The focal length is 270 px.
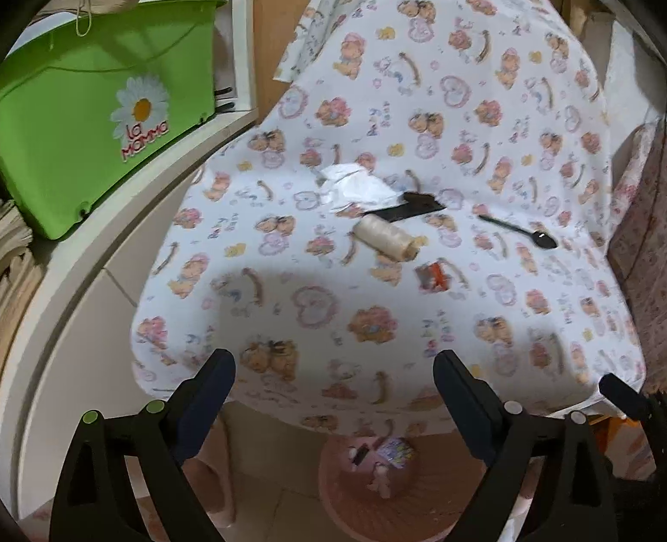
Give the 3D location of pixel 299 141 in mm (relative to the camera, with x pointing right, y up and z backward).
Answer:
(-34, 131, -243)

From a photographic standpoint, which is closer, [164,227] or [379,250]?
[379,250]

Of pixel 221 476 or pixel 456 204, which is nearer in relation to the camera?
pixel 456 204

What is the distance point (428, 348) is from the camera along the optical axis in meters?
0.167

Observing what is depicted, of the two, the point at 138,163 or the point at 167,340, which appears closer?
the point at 167,340

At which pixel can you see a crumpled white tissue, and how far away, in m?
(354, 186), 0.260 m

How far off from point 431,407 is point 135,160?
44.5cm

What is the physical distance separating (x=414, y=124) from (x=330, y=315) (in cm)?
21.1

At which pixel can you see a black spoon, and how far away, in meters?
(521, 231), 0.261 meters

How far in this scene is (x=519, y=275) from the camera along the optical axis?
0.709 feet

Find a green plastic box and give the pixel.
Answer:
(77, 133)

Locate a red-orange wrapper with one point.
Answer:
[431,276]

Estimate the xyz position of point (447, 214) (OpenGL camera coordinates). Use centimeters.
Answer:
(12.7, 6.4, -27.1)

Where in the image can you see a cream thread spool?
[388,239]

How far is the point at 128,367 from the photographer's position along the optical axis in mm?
274

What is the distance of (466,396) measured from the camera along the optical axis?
0.075 m

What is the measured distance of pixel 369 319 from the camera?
181 mm

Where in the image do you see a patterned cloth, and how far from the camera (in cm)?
(377, 292), 19.7 cm

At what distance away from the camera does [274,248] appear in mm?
222

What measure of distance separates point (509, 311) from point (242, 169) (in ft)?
1.001

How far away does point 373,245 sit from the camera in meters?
0.224

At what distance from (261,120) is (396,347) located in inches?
21.10

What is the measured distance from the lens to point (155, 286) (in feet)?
0.614
